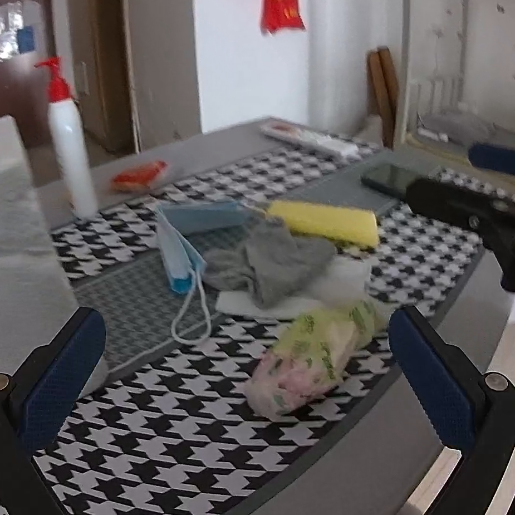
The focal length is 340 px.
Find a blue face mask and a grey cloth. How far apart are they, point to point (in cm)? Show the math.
Blue face mask: at (195, 216), depth ≈ 34.0 cm
Grey cloth: at (275, 262), depth ≈ 28.3 cm
Offset across the image ≈ 8.4 cm
Depth offset = 34.0 - 28.3 = 5.7 cm
Total distance = √(offset across the image² + depth offset²) = √(8.4² + 5.7²) = 10.2 cm
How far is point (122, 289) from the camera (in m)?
0.29
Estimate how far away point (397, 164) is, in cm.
51.0
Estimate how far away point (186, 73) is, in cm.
147.2
